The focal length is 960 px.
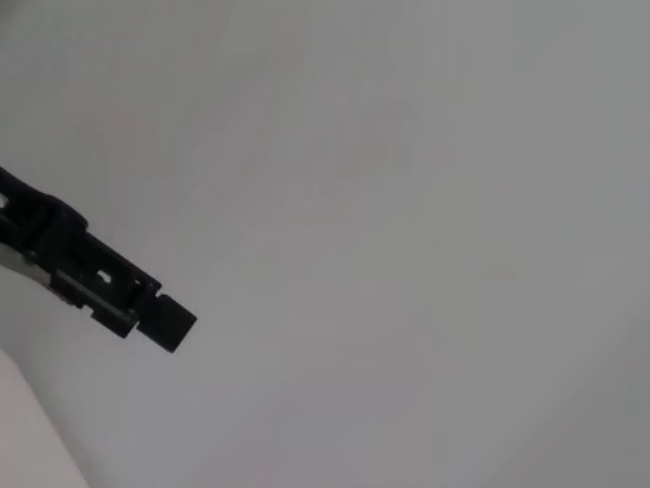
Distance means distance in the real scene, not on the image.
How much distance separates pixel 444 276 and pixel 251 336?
146 mm

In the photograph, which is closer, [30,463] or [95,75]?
[30,463]

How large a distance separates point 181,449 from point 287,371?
9.2 centimetres

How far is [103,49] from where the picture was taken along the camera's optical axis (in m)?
0.868

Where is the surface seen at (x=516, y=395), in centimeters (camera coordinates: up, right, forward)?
(-8.3, 10.4, 51.6)

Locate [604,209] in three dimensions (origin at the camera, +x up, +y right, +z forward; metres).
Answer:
(0.019, 0.157, 0.532)

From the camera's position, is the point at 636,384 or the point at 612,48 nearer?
the point at 636,384

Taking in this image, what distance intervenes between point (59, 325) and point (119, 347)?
74 millimetres

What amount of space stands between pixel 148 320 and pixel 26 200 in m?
0.066

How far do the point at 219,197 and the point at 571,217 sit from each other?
0.280 m

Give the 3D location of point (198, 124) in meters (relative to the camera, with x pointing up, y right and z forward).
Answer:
(0.094, -0.098, 0.762)

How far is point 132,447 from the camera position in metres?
0.665

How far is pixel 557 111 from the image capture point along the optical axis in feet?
1.896

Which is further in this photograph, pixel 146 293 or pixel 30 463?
pixel 30 463

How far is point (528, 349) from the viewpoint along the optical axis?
52.4 cm

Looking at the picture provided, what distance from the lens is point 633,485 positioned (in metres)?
0.459

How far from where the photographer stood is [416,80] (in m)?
0.655

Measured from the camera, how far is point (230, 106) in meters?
0.750

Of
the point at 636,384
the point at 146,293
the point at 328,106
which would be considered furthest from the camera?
the point at 328,106

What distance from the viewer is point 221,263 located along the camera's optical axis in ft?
2.260

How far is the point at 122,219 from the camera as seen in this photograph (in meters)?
0.769

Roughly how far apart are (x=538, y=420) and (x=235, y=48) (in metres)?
0.412

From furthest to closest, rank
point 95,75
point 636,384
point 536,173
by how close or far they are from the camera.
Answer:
point 95,75
point 536,173
point 636,384
